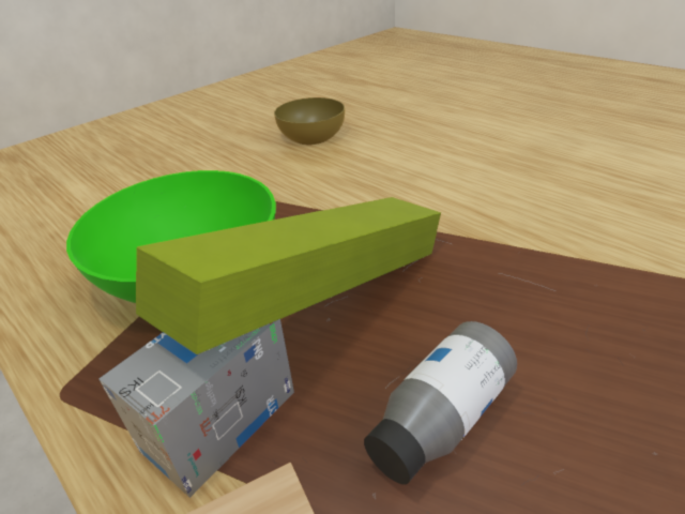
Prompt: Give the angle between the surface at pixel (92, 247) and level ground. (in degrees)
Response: 66

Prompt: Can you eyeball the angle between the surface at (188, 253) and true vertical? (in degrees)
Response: 70

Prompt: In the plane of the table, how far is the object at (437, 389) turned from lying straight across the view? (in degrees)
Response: 47

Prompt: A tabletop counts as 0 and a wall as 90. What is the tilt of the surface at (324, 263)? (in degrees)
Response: 90

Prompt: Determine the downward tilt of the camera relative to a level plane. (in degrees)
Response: 37

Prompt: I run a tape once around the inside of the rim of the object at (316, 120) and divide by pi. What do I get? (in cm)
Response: 8.7

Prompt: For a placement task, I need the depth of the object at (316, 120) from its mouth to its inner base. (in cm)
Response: 3.4

